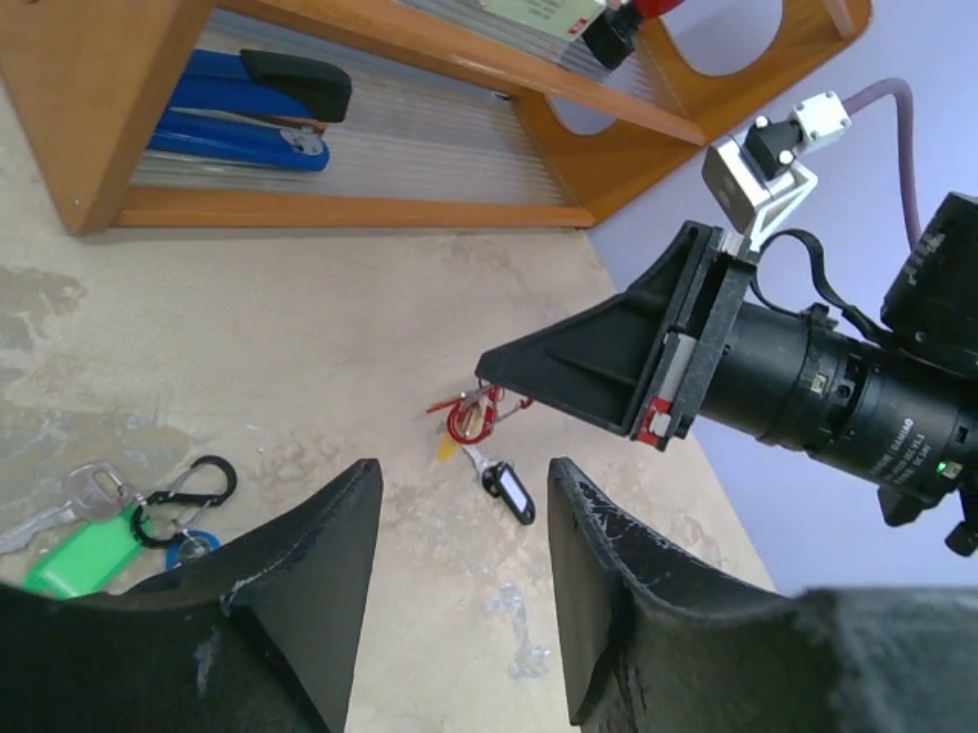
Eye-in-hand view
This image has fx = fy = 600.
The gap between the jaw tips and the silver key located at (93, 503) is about 0.177 m.
